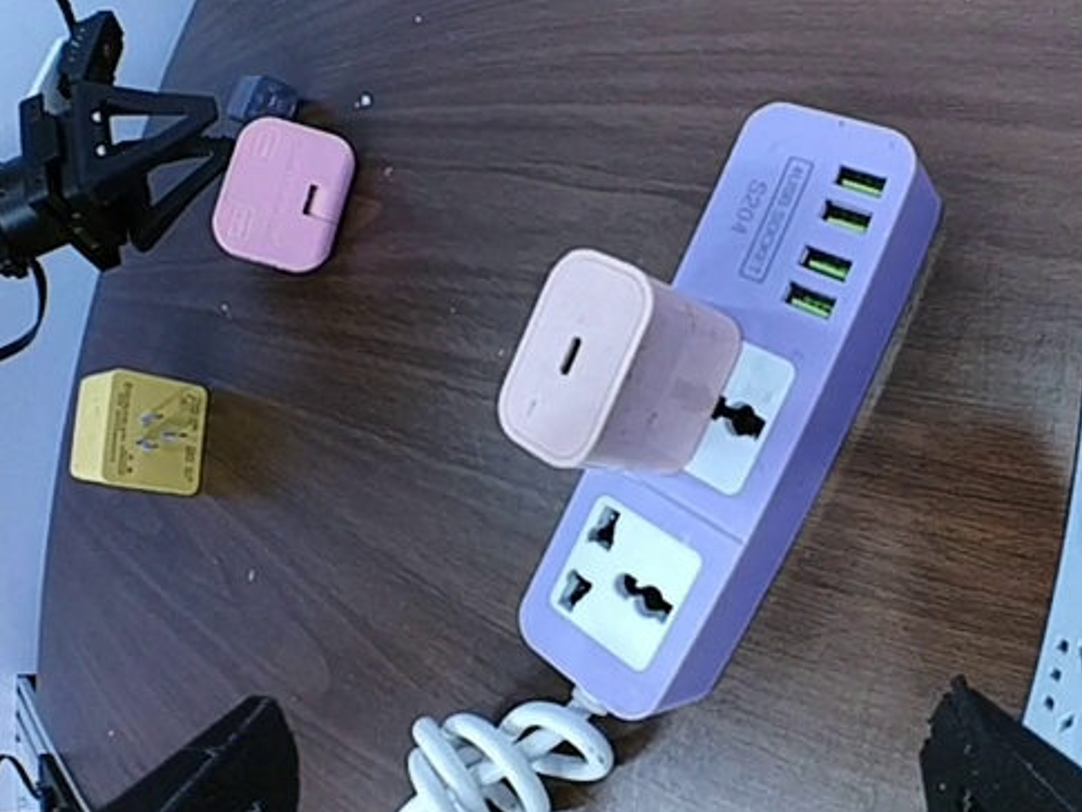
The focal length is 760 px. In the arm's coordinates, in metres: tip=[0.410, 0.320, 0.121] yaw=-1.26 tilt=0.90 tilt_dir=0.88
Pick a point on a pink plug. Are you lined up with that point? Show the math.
Pink plug: at (621, 369)
Going straight down, the gripper lands at: (844, 663)
Error right in the image ~ -0.016 m
Error up in the image ~ 0.064 m
Image right, in the arm's axes = (cos(yaw), sin(yaw)) = (cos(-1.26), sin(-1.26)) = (0.306, -0.952)
Image up, in the arm's axes = (-sin(yaw), cos(yaw)) = (0.952, 0.306)
Move = error right * image right + error up * image up = -0.016 * (0.306, -0.952) + 0.064 * (0.952, 0.306) = (0.056, 0.035) m
Target = tip + move = (0.410, 0.320) + (0.056, 0.035) = (0.466, 0.355) m
Length of the move = sqrt(0.056**2 + 0.035**2) = 0.066 m
Lined up (within 0.02 m)? 0.066 >= 0.02, so no
